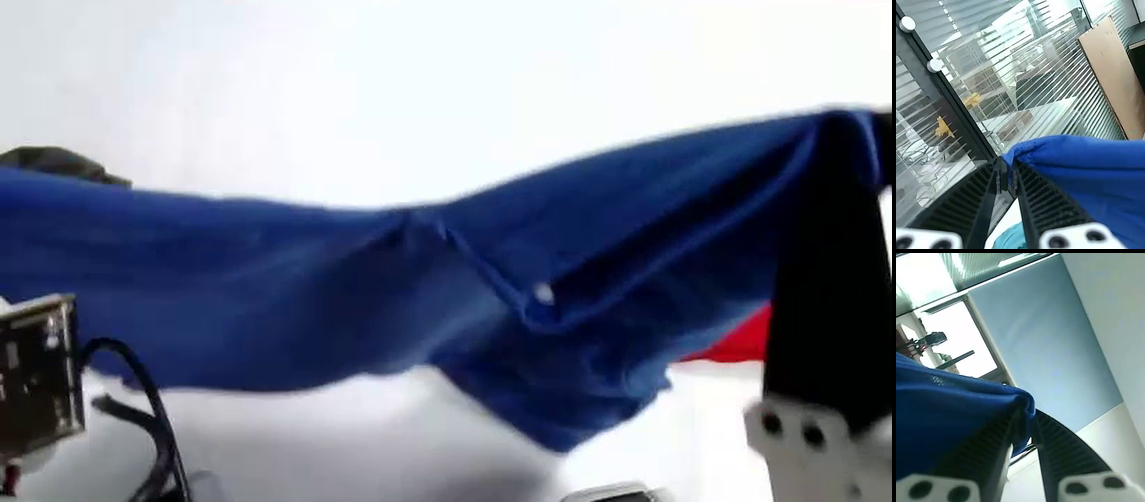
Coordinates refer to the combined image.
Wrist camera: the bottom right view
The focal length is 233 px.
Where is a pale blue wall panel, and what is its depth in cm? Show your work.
Pixel: (1045, 341)
Endpoints: (1014, 273), (1081, 428)
Size in pixels = sqrt((1081 - 1014)**2 + (428 - 273)**2) = 169 px
True size ~ 185.3 cm
Distance = focal length * true size / size in pixels = 233 * 185.3 / 169 = 255.5 cm
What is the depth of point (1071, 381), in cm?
262.8
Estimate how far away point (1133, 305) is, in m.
1.87
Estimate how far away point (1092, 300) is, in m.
2.34
